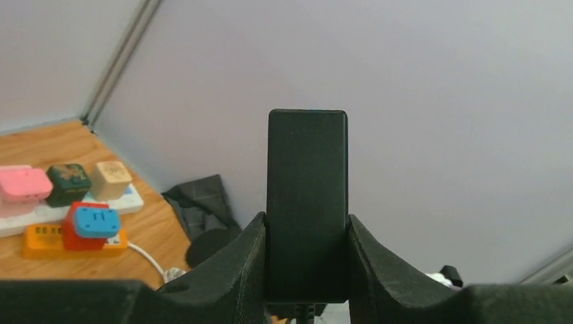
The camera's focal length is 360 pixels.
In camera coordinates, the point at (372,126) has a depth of 75.3 centimeters.
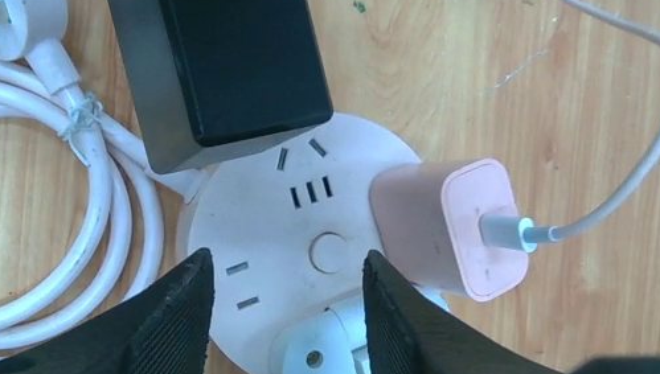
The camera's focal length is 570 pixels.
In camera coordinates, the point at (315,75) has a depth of 11.0 centimeters.
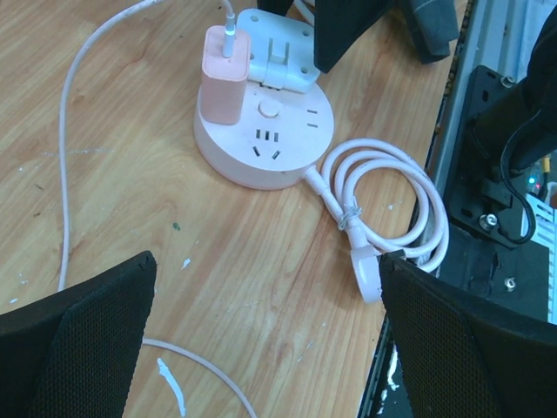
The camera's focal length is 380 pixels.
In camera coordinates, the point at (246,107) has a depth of 26.2 centimeters.
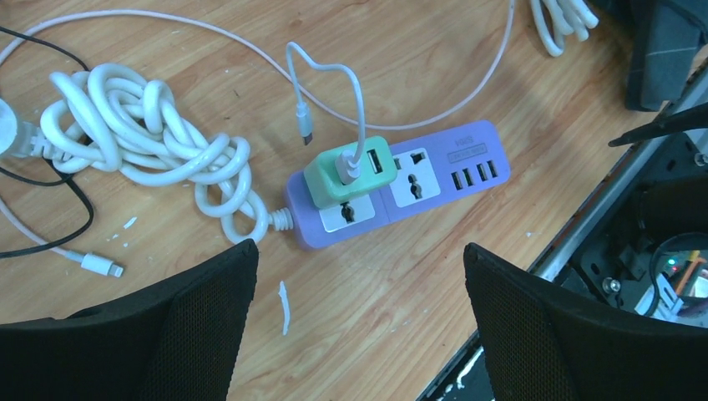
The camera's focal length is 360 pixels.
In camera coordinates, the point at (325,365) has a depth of 23.5 centimeters.
